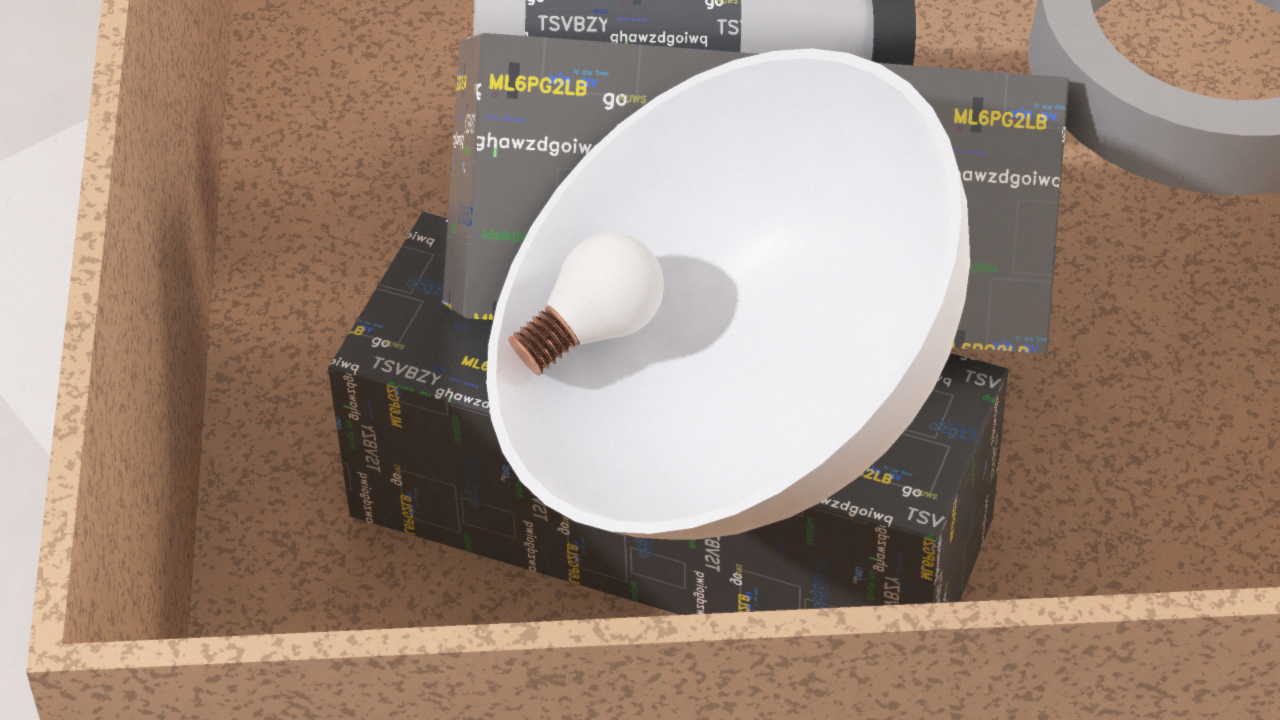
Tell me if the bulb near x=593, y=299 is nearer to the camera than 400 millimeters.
no

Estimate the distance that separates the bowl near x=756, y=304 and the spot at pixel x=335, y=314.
around 204 millimeters

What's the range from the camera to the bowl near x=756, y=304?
around 836 millimeters

